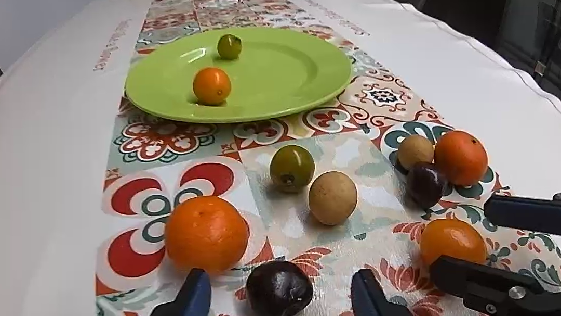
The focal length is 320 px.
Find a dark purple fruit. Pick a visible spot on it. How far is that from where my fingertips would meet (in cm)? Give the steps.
Where the fingertips would meet: pixel (280, 277), depth ≈ 13.1 cm
Dark purple fruit: pixel (279, 291), depth ≈ 12.9 cm
Ahead = object depth - fingertip depth = 12.9 - 13.1 = -0.2 cm
Right of the fingertips ≈ 0.0 cm
Down from the fingertips ≈ 0.6 cm
Straight-line distance = sqrt(ahead^2 + right^2 + down^2) = sqrt((-0.2)^2 + 0.0^2 + 0.6^2) = 0.6 cm
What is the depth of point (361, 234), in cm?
17.4
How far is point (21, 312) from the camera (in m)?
0.128
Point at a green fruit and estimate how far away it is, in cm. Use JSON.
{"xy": [228, 46], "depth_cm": 31.1}
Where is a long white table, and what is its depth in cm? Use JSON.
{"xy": [25, 205], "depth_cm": 18.4}
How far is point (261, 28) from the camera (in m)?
0.357
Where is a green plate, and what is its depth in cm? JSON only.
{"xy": [300, 85], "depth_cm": 27.8}
